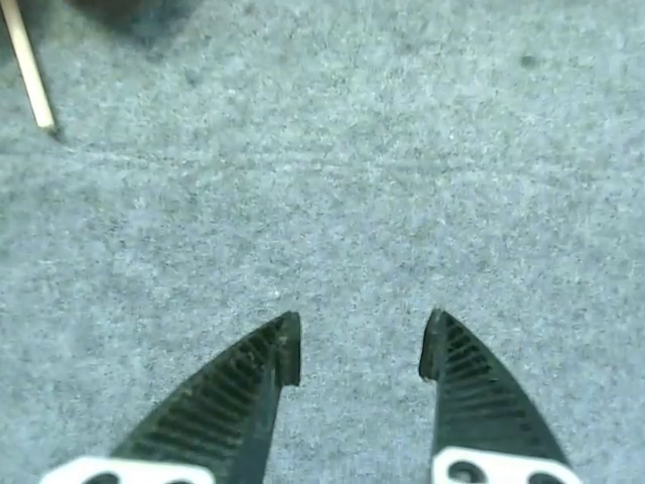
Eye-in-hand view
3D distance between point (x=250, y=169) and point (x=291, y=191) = 2 centimeters
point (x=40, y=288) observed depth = 18 centimeters
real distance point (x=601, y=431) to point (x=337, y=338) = 12 centimeters
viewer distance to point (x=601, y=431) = 20 centimeters
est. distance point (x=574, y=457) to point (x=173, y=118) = 22 centimeters
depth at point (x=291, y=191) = 19 centimeters
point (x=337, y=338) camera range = 19 centimeters
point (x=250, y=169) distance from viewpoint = 19 centimeters
